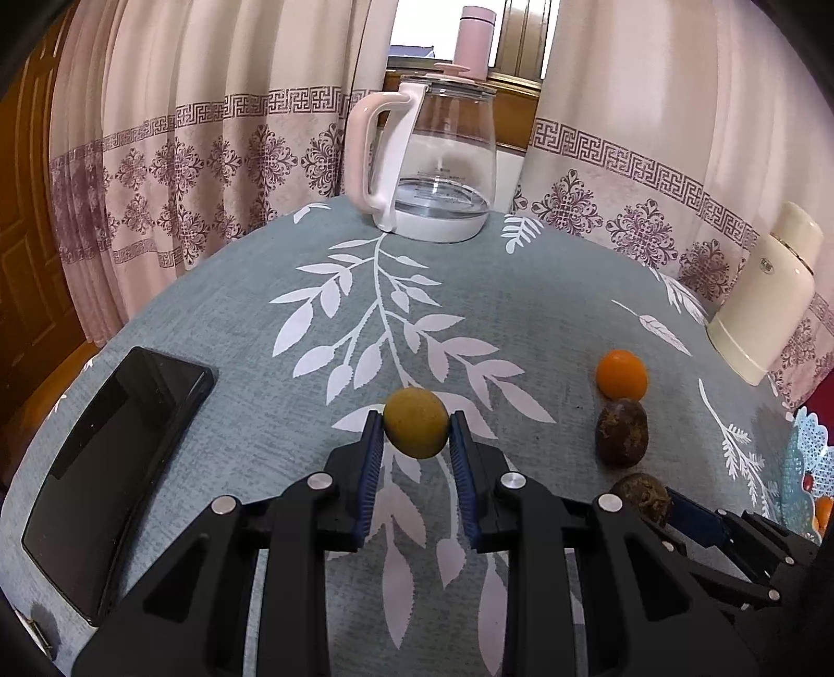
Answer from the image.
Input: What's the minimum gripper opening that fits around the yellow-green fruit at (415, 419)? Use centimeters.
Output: 2.5 centimeters
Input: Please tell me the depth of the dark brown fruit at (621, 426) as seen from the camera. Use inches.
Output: 5.9 inches
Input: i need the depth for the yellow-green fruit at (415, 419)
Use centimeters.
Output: 11.4 centimeters
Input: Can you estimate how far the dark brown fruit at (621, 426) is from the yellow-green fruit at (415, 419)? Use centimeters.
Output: 12.5 centimeters
